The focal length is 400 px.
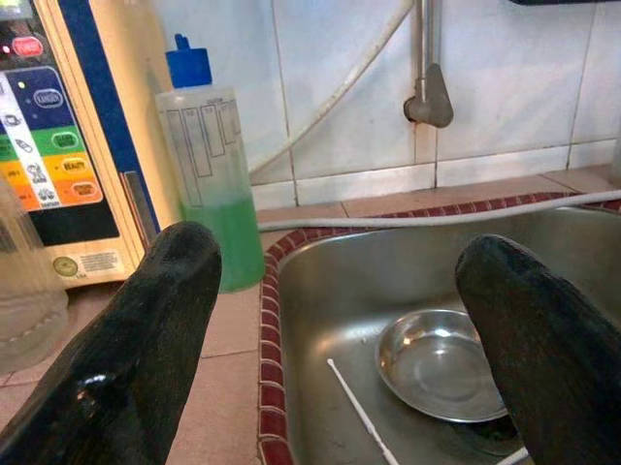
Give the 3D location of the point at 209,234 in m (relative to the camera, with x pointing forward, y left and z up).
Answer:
(0.097, 0.025, 0.000)

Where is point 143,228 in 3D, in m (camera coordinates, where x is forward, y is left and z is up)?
(0.322, 0.138, 0.005)

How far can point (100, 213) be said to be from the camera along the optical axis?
0.31 meters

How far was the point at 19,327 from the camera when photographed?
28.6 cm

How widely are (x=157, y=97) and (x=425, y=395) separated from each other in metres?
0.38

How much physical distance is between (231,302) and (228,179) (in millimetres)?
106

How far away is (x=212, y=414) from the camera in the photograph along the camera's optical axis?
23.3 cm

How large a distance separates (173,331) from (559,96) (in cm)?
59.2

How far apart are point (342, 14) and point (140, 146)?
11.19 inches

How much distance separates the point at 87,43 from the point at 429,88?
12.48 inches

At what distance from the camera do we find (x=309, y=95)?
0.47 meters

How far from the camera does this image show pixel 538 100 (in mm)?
503

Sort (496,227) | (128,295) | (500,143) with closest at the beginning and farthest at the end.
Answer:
1. (128,295)
2. (496,227)
3. (500,143)

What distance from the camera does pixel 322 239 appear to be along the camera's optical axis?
441 mm

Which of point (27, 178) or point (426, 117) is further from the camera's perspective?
point (426, 117)

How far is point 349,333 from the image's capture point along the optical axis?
0.48 meters

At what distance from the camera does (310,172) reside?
0.51m

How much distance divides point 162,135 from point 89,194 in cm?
7.4

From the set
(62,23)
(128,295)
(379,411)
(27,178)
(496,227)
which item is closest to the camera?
(128,295)

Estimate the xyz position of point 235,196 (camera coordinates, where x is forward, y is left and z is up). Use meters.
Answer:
(0.319, 0.061, 0.031)

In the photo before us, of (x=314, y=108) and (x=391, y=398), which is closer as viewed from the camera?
(x=391, y=398)

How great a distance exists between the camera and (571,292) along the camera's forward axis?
7.1cm
